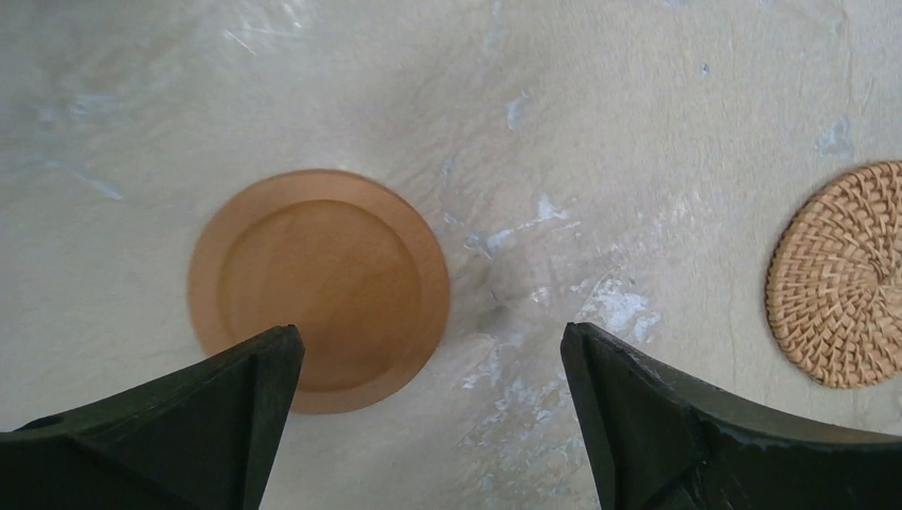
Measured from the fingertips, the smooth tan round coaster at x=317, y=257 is 5.0 cm away.
